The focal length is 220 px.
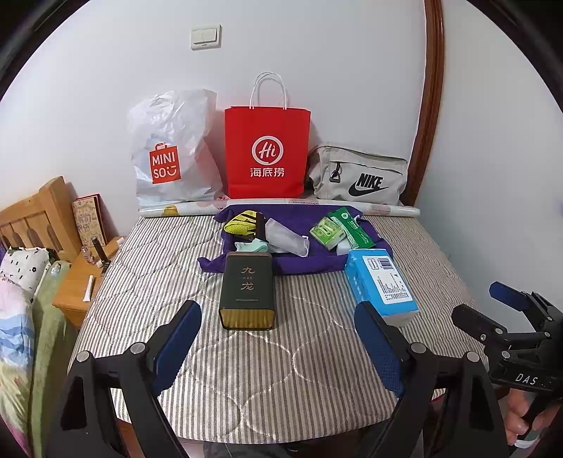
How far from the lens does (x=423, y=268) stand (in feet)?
1.499

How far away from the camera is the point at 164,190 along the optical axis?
50.2cm

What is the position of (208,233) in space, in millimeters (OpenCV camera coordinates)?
(-169, -26, 504)

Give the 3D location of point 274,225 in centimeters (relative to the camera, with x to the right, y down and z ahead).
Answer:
(-0.8, -4.0, 45.4)

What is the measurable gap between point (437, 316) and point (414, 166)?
630 mm

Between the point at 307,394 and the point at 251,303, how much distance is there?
15.4 centimetres

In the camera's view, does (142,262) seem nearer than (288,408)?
No

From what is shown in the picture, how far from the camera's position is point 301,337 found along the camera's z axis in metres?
0.318

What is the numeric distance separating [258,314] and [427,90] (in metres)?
0.924

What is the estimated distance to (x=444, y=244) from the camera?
632 mm

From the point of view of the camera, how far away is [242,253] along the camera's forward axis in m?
0.367

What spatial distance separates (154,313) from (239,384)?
19.3cm

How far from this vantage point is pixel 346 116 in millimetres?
602

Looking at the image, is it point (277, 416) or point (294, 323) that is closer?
point (277, 416)

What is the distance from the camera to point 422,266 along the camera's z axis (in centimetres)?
46.3

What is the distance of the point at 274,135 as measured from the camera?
1.701 feet

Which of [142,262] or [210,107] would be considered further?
[210,107]

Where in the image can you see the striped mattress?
[299, 369]

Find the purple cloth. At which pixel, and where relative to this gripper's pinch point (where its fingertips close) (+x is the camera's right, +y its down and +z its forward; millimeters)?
(302,262), offset (46, -1, 272)

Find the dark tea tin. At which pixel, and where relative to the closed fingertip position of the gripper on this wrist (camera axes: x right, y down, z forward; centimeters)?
(247,290), offset (-4.4, 3.1, 17.5)
